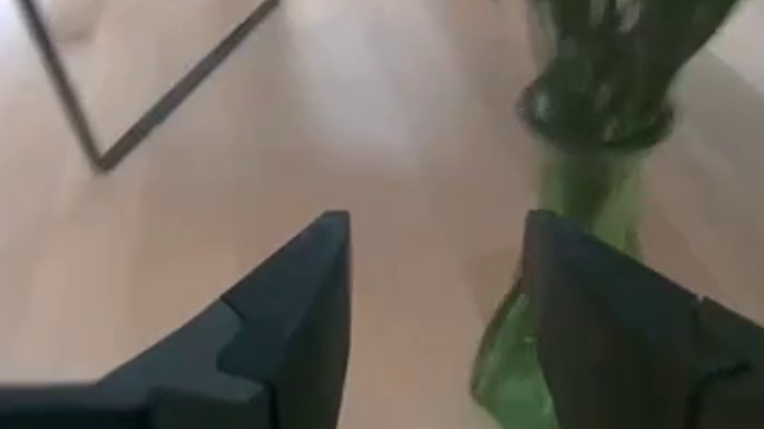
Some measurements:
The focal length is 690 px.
Operator: What's the image-vertical offset of the vase @ [513, 385] from the gripper's line in the wrist camera (cm)? Count down as positive.
Robot: 10.5
Operator: In the direction the gripper is pointing, how far off is the vase @ [513, 385] (cm)?
Robot: 9.1
Operator: In the left-right direction, how far is the vase @ [513, 385] from the fingers (cm)? Positive means left.
Robot: -3.3
